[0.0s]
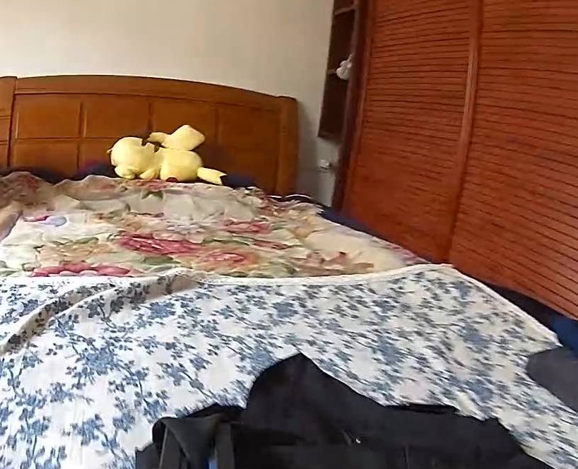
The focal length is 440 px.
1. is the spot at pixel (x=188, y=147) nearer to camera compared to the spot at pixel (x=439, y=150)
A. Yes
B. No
B
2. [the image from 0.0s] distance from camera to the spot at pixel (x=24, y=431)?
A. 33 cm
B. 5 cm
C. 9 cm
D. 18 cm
A
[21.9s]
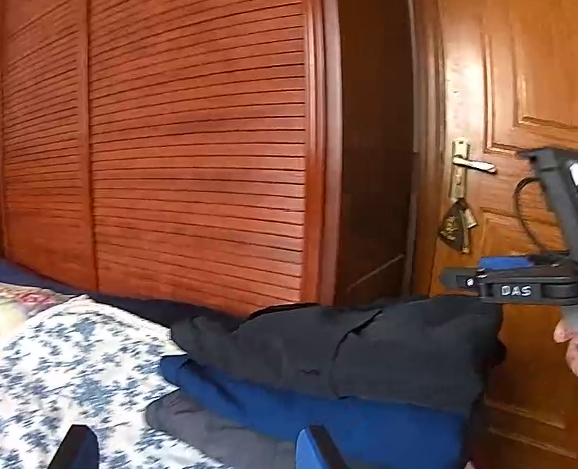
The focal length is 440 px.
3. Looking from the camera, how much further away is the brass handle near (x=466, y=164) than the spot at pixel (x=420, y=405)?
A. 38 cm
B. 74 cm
B
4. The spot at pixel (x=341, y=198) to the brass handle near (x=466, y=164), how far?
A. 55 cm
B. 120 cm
A
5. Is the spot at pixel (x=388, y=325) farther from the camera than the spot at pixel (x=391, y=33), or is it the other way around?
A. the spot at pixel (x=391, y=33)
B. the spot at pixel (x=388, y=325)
A
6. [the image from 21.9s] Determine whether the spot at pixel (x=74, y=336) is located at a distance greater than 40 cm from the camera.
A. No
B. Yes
B
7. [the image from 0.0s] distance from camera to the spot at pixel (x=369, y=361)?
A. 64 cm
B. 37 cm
A
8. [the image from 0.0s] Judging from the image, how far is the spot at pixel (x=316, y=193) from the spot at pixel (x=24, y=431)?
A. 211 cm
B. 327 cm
A
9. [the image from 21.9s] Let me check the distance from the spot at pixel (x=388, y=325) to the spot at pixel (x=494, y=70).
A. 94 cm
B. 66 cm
A
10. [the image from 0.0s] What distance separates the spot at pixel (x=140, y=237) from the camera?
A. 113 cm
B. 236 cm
A
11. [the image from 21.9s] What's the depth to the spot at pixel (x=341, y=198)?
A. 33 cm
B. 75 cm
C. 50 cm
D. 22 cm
B
